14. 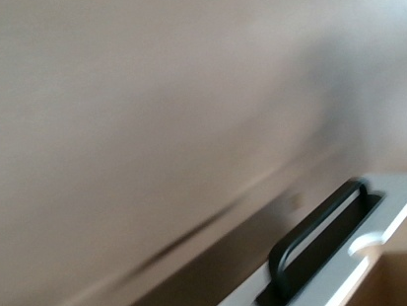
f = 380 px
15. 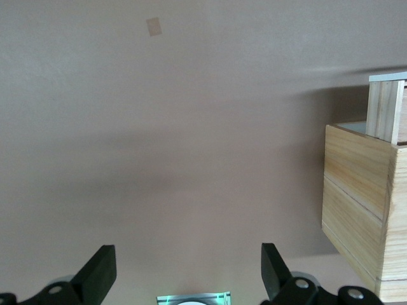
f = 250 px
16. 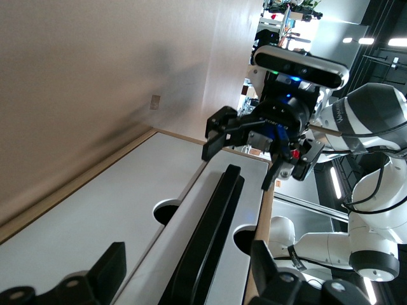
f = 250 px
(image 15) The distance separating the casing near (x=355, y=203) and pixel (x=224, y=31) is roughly 39.1cm.
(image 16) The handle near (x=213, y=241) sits 21.0cm from the camera.
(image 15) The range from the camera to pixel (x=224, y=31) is 46.3cm.
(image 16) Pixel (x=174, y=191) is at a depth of 27.9cm.
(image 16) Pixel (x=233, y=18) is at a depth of 74.5cm.
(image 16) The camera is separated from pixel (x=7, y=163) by 18.6cm.
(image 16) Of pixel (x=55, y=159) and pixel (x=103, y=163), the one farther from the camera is pixel (x=103, y=163).
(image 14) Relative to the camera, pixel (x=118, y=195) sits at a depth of 36.2cm.
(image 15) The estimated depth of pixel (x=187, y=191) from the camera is 55.8cm.
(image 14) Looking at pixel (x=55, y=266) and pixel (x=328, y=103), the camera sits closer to pixel (x=55, y=266).
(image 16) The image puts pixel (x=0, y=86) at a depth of 16.6cm.
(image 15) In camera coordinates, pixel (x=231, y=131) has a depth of 51.7cm.
